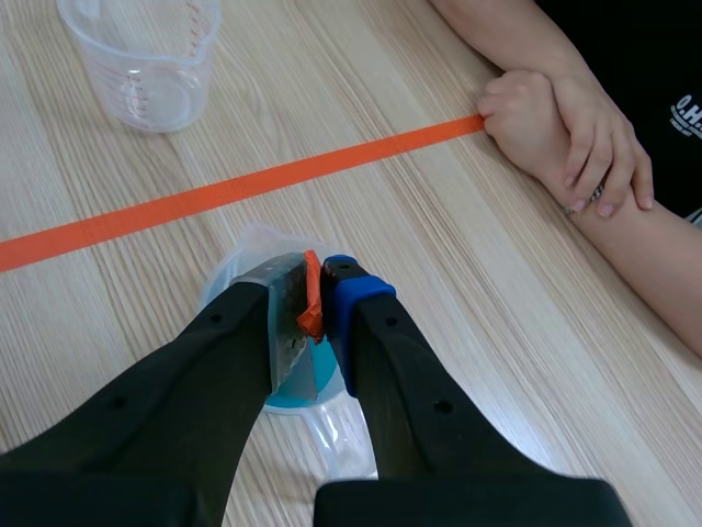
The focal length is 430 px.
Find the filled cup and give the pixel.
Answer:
[236, 269]

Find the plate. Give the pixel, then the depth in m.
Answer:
(325, 370), 0.269 m

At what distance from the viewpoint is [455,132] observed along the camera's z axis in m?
0.44

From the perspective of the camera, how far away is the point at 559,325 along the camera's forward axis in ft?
1.25

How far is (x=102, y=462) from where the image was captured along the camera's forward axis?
0.05 m

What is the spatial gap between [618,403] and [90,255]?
42.8cm

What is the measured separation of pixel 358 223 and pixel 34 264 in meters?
0.23

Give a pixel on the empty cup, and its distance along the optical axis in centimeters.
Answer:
(144, 66), 25.8 centimeters

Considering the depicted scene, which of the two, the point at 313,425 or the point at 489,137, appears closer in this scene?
the point at 313,425

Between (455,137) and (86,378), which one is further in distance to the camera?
(455,137)

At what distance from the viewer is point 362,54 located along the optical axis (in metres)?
0.44

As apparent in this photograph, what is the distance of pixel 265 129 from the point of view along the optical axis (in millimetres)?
367

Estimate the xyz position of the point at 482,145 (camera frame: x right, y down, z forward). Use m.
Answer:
(0.129, -0.120, 0.444)

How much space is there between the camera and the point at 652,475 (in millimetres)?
347

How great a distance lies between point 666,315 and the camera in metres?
0.41

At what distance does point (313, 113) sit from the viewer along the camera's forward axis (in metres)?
0.39

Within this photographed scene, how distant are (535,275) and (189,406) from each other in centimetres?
37.7

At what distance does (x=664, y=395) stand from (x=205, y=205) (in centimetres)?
43.0

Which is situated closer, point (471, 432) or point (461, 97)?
point (471, 432)

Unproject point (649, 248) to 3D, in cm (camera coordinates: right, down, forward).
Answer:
(27.1, -1.2, 39.3)
